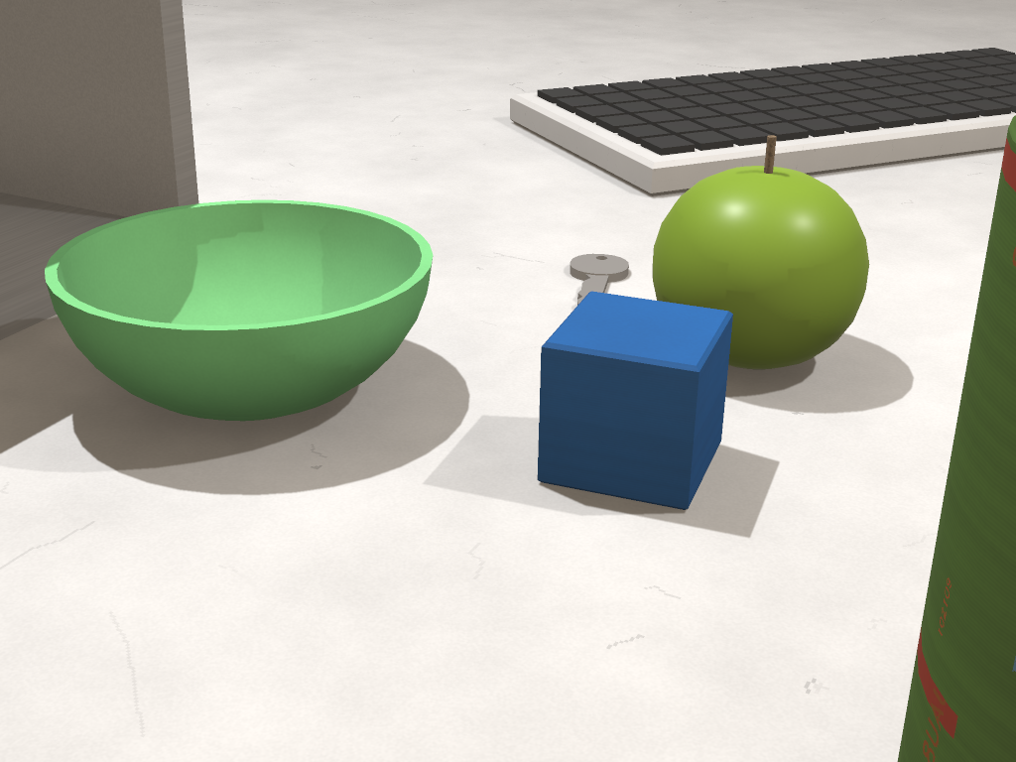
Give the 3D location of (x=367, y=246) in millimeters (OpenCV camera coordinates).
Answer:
(-41, -39, 394)

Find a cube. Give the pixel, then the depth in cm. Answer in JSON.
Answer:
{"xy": [633, 398], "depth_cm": 30.8}

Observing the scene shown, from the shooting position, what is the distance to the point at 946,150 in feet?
1.96

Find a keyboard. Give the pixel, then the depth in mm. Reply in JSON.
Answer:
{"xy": [785, 103], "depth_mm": 619}

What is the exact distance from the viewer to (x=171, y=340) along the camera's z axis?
31.5 centimetres

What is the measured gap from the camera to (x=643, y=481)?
316 millimetres

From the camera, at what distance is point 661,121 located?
58.3cm

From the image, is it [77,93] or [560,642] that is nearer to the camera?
[560,642]

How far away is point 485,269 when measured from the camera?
1.513 feet

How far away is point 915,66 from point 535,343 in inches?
15.12

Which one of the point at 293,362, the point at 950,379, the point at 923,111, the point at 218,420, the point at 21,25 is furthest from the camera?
the point at 923,111

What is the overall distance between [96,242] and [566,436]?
0.487ft

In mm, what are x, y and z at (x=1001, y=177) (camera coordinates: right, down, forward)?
(59, -24, 160)

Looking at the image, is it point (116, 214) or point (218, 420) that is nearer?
point (218, 420)

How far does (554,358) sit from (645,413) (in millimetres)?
24

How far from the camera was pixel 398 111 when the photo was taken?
26.02 inches

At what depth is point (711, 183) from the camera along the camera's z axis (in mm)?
375

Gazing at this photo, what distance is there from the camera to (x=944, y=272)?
46.6cm

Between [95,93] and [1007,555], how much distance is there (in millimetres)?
378
